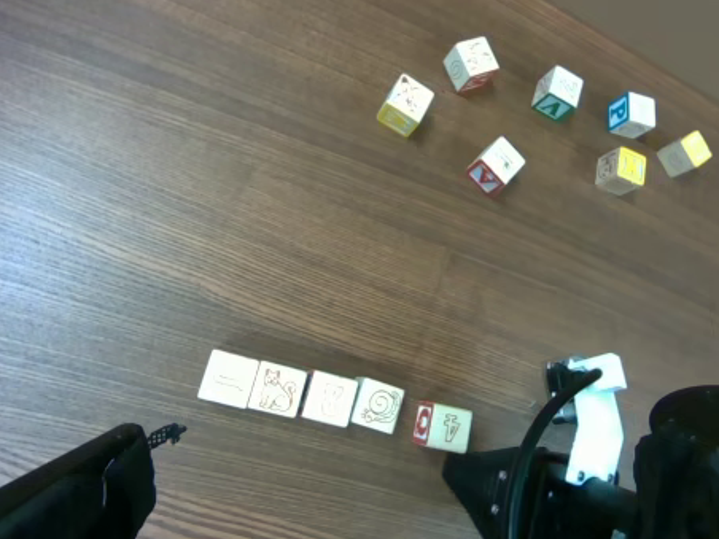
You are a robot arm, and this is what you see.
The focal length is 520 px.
The spot at pixel (686, 196) appears at a camera distance of 0.48 metres.
The spot at pixel (5, 503) appears at a camera distance of 0.07 metres.
The spot at pixel (392, 159) appears at a camera distance of 0.41 metres.
The spot at pixel (536, 194) appears at a camera distance of 0.44 metres.
